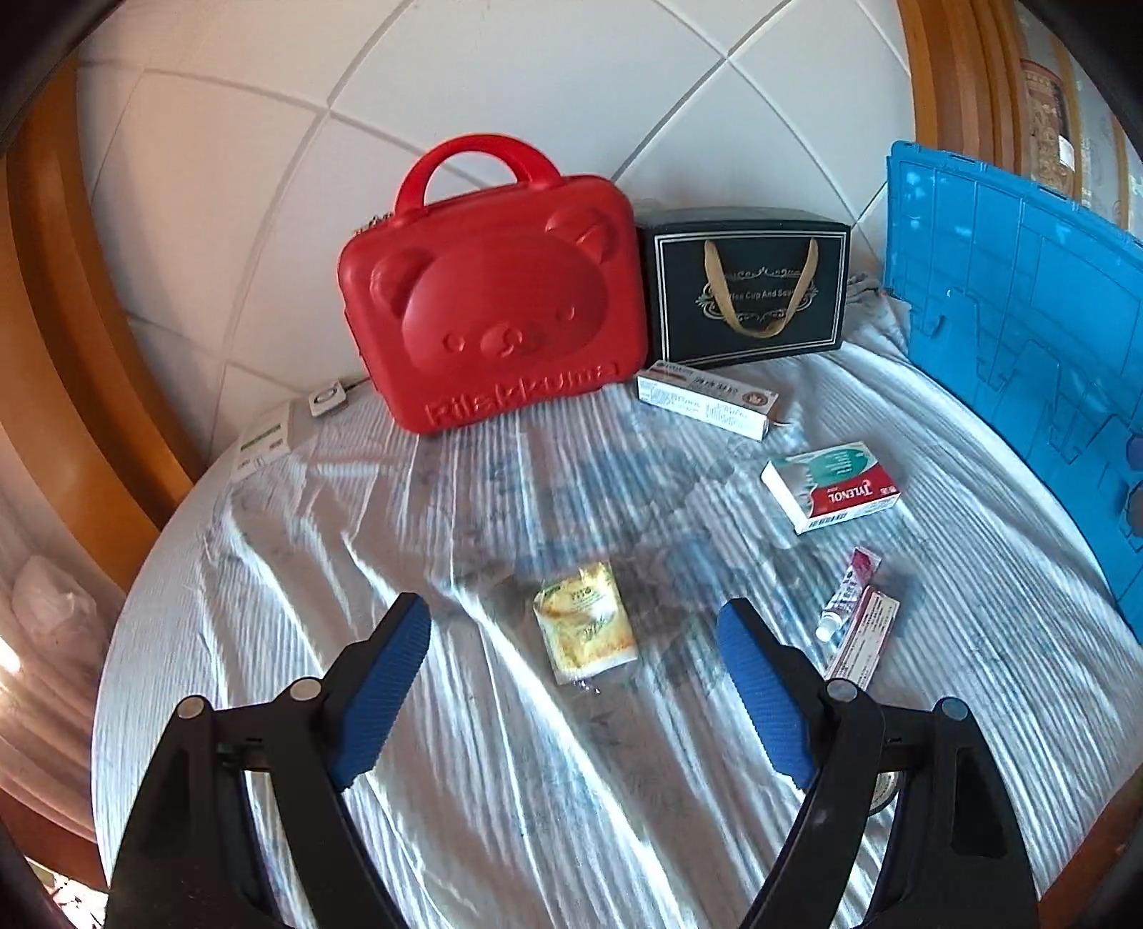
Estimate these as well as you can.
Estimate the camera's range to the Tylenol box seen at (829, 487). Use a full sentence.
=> The depth of the Tylenol box seen at (829, 487) is 311 mm.
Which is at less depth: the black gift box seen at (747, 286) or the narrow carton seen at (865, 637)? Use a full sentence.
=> Between the black gift box seen at (747, 286) and the narrow carton seen at (865, 637), the one closer to the camera is the narrow carton.
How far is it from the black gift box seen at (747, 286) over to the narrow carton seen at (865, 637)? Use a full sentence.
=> Going straight from the black gift box seen at (747, 286) to the narrow carton seen at (865, 637) covers 378 mm.
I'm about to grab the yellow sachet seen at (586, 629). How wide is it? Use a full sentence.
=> The yellow sachet seen at (586, 629) is approximately 56 mm in width.
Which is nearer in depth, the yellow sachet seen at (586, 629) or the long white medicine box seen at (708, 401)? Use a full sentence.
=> The nearer to the camera, of the yellow sachet seen at (586, 629) and the long white medicine box seen at (708, 401), is the yellow sachet.
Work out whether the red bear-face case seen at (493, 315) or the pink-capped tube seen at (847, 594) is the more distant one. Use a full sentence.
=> Comparing the red bear-face case seen at (493, 315) with the pink-capped tube seen at (847, 594), the object at greater depth is the red bear-face case.
